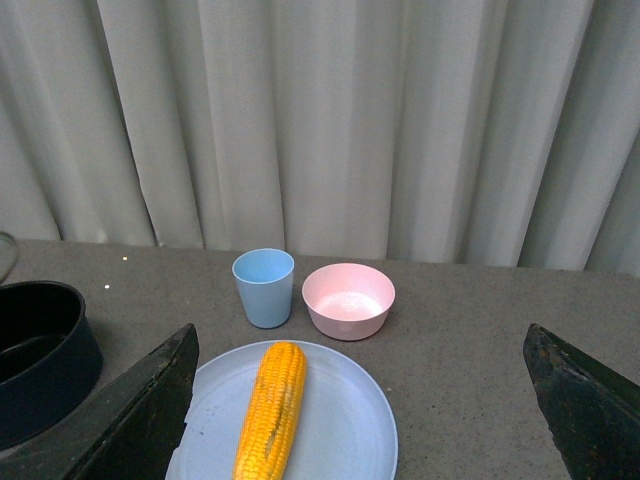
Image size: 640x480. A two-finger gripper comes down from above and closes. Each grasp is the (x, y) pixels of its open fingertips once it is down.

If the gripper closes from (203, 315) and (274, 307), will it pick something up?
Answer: No

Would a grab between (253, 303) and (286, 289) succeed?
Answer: No

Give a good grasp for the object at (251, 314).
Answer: [[237, 309], [300, 284]]

